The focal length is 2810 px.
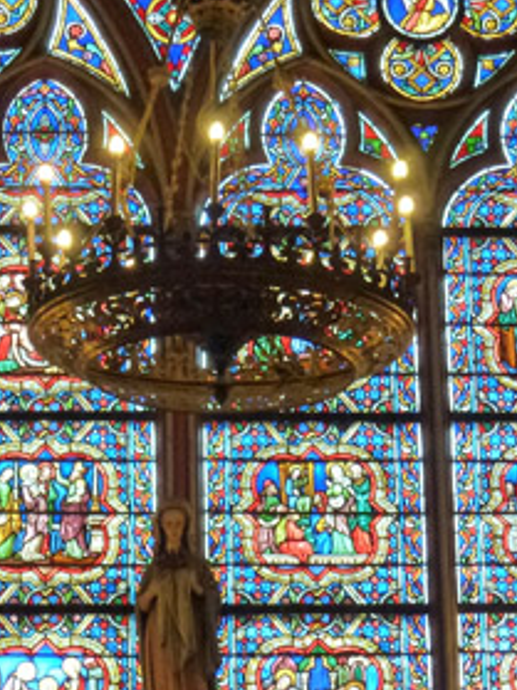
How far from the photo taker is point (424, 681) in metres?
19.2

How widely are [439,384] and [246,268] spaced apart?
7217 millimetres

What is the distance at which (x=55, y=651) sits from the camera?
1910cm

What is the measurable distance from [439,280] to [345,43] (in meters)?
2.05

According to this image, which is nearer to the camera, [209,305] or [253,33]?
[209,305]

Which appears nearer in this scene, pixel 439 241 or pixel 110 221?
pixel 110 221

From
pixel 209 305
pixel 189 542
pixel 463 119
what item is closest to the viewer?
pixel 209 305

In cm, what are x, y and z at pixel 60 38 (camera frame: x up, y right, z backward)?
(227, -147, -2088)

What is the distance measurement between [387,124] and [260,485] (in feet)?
9.98

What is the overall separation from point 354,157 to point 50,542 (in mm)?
3757

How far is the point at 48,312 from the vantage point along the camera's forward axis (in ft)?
44.3

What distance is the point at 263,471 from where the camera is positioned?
64.5 feet

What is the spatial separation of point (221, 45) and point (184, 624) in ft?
14.9

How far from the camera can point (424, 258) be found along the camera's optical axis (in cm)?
2045

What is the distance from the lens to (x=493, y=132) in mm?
20946

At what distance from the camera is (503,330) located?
20.3 metres

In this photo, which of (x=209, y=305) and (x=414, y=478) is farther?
(x=414, y=478)

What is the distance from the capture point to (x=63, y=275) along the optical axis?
1333cm

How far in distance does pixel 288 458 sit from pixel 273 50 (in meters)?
3.19

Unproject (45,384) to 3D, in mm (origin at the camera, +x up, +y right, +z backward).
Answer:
(-279, -1505, -19859)

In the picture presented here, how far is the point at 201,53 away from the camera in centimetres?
2067

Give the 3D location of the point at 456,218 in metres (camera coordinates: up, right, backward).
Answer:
(0.92, 1.44, -20.66)

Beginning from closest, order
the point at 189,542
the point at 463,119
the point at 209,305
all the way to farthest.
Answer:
the point at 209,305
the point at 189,542
the point at 463,119
